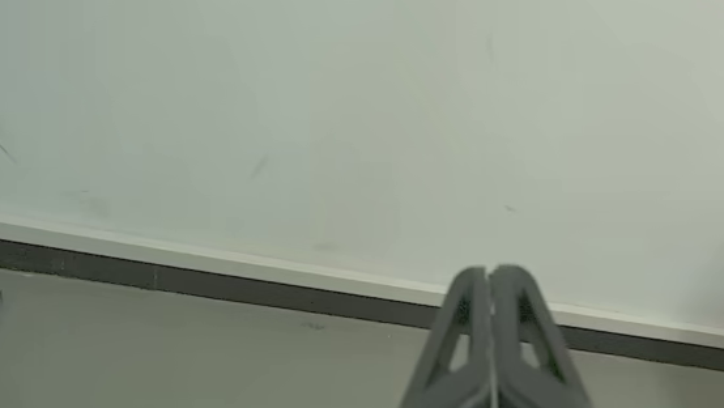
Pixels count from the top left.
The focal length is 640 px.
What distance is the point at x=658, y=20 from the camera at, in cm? 61.1 cm
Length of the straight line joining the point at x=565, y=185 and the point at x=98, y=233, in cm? 54.1 cm
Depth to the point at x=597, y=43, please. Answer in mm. 628 mm
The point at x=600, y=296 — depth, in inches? 31.7 in
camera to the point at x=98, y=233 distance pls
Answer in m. 0.789 m
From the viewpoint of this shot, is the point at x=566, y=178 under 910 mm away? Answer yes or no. yes
